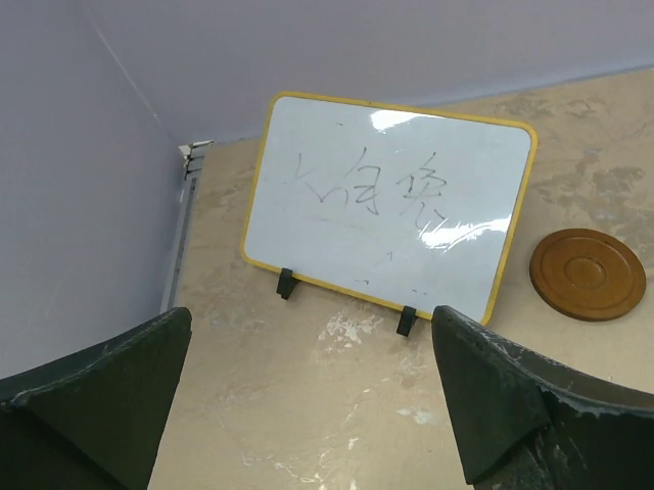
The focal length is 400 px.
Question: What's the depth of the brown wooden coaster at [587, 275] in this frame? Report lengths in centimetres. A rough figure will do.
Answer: 42

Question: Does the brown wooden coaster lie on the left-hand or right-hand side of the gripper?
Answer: right

